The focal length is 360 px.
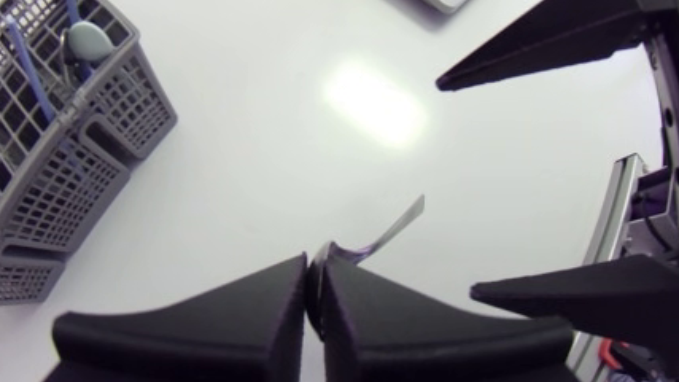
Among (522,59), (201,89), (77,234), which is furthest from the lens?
(201,89)

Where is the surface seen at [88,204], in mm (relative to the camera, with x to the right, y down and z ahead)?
(-186, 13, 222)

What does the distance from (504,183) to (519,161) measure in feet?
0.103

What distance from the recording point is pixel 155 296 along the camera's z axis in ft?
0.804

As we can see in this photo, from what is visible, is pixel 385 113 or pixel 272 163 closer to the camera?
pixel 272 163

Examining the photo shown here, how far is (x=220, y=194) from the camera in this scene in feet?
0.888

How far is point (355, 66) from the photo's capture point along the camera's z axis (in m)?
0.314

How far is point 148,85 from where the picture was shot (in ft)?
0.676

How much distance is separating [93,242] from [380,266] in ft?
0.777

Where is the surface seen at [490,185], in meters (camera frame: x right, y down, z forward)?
(0.140, -0.004, 0.313)

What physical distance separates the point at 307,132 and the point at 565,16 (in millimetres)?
229

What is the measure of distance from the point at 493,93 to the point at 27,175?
39.2cm

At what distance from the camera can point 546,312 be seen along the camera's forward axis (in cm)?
10.3

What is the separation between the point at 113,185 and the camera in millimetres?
241

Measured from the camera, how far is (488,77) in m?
0.112

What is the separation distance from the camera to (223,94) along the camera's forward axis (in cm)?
28.8

